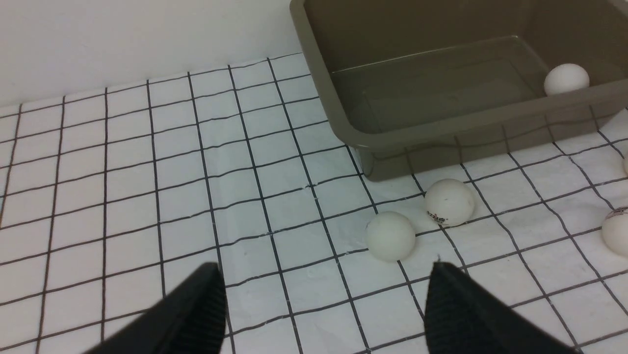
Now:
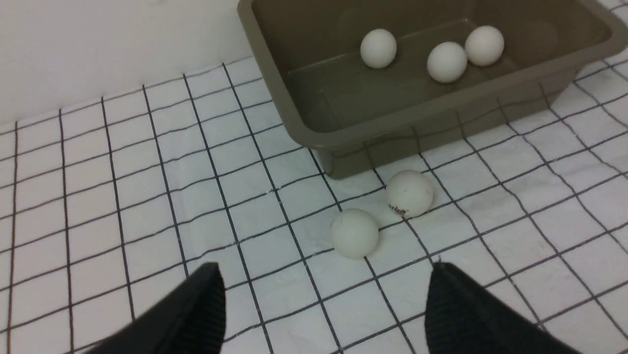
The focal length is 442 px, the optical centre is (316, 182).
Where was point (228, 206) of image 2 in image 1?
[264, 197]
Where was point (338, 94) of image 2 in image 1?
[382, 97]
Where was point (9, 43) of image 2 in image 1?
[67, 18]
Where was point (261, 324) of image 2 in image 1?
[290, 315]
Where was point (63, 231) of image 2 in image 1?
[101, 204]
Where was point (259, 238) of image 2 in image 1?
[293, 231]
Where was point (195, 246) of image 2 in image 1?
[228, 232]
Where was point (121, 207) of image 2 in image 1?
[160, 188]
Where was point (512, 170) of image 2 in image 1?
[557, 189]
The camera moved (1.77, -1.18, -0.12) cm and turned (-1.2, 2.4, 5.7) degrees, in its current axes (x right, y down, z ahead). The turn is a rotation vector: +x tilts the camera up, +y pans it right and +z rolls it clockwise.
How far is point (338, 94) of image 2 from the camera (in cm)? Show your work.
Match in image 1: (382, 97)
Lens distortion: small
With the camera's turn undone = (382, 97) rotated by (1.2, -2.4, -5.7) degrees = (354, 83)
Parallax in x = 354 - 338 = 16 px
Pixels from centre = 354 - 316 = 38 px
Depth = (focal length · move right - pixels from centre · move ahead) / parallax = (442 · 1.77 - 38 · (-0.12)) / 16 = (782.34 - (-4.56)) / 16 = 786.9 / 16 = 49.2 cm
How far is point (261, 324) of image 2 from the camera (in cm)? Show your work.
Match in image 1: (290, 315)
Lens distortion: small
With the camera's turn undone = (290, 315) rotated by (1.2, -2.4, -5.7) degrees = (284, 308)
Parallax in x = 284 - 261 = 23 px
Pixels from centre = 284 - 316 = -32 px
Depth = (focal length · move right - pixels from centre · move ahead) / parallax = (442 · 1.77 - (-32) · (-0.12)) / 23 = (782.34 - 3.84) / 23 = 778.5 / 23 = 33.8 cm
